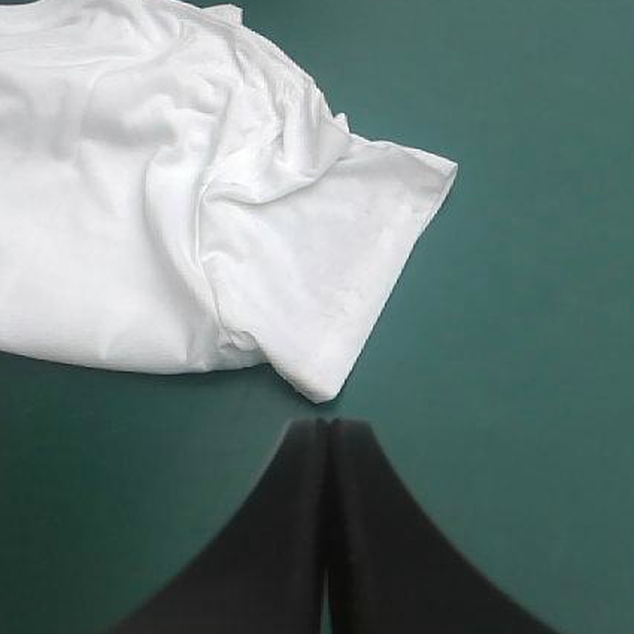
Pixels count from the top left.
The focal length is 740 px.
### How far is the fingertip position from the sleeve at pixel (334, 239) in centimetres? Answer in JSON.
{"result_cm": 34.7}

